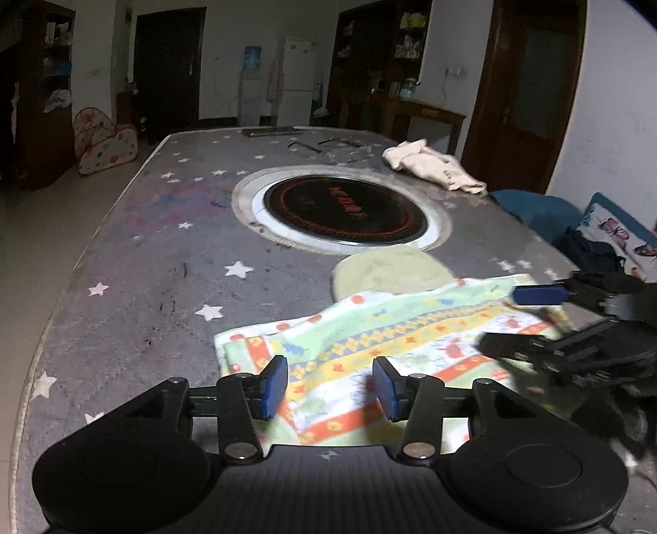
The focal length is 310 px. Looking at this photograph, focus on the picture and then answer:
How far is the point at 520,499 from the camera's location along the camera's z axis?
0.125 feet

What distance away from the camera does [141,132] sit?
10.657ft

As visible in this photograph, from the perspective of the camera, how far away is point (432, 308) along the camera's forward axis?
23.3 cm

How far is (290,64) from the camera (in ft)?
11.22

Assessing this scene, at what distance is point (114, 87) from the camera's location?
2.45 meters

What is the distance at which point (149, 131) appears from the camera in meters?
3.47

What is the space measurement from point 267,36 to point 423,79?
2651 mm

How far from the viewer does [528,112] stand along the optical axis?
1.72m

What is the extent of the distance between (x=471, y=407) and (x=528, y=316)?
0.21 metres

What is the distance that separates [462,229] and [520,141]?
2.24 m

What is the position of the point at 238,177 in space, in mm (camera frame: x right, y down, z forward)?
(-153, -185, 467)

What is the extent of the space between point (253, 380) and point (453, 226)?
1.301 feet

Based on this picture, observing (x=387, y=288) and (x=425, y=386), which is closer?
(x=425, y=386)

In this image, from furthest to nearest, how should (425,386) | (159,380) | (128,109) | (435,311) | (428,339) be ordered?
(128,109), (435,311), (428,339), (159,380), (425,386)

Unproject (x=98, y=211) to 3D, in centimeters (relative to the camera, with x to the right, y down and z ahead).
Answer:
(-166.3, -55.3, 166.7)

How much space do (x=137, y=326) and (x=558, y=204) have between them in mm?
1712

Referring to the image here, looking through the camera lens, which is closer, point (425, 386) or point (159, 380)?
point (425, 386)

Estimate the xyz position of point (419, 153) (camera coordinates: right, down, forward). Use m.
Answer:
(0.190, -0.292, 0.594)

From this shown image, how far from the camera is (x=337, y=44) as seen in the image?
142.52 inches

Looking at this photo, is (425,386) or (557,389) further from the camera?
(557,389)

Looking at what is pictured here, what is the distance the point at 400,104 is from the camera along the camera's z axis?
1.89 m

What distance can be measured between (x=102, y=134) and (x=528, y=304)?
13.099 feet

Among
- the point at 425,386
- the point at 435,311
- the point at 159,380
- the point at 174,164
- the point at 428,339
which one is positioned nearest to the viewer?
the point at 425,386
